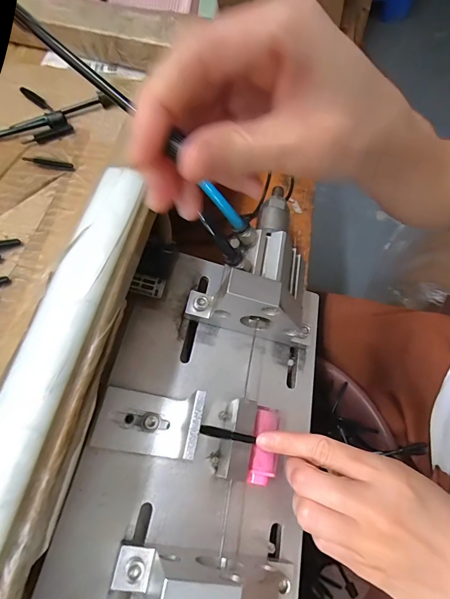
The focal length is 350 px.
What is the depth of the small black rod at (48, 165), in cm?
23.2
